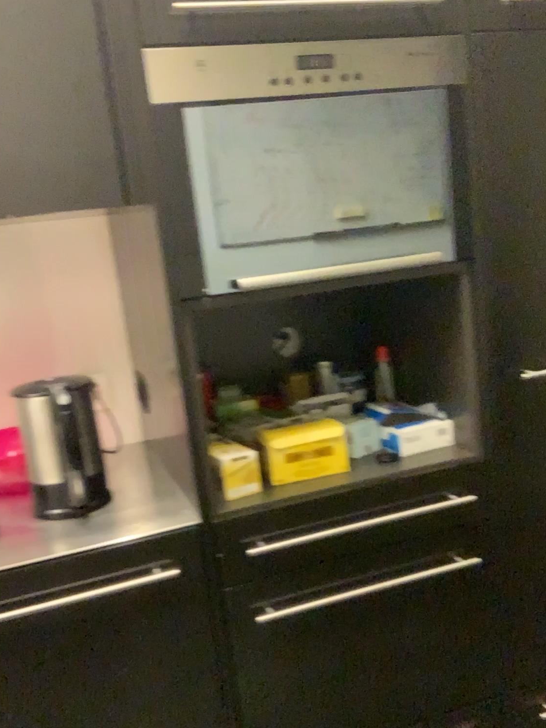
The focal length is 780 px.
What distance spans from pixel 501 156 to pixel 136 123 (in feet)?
2.18

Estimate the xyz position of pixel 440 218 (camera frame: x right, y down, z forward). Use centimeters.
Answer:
(29, -26, 139)

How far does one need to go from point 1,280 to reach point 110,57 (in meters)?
0.58

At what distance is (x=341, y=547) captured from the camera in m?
1.42

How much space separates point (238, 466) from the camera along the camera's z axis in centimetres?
141

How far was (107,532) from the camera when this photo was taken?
4.35 feet

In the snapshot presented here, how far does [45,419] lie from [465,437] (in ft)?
2.66

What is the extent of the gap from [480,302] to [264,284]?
440 mm

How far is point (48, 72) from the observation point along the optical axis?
1.40 m

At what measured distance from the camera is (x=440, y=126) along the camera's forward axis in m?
1.35

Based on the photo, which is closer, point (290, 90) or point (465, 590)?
point (290, 90)

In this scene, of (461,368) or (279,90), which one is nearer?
(279,90)

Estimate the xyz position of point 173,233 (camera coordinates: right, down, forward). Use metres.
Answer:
(-0.16, -0.21, 1.29)

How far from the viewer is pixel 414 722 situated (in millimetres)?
1543

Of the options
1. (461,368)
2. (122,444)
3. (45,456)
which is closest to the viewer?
(45,456)

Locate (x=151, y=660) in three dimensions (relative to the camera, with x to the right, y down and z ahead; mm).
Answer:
(-210, 510, 1340)

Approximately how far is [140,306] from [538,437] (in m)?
0.86

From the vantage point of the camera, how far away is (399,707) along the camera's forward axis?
5.03ft

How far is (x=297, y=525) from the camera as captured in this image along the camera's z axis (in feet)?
4.55

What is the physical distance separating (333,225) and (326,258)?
58 mm

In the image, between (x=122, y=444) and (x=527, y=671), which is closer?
(x=527, y=671)

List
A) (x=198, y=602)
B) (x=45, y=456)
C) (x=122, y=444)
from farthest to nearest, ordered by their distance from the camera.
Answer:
(x=122, y=444), (x=45, y=456), (x=198, y=602)

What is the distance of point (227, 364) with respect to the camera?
1.88 m
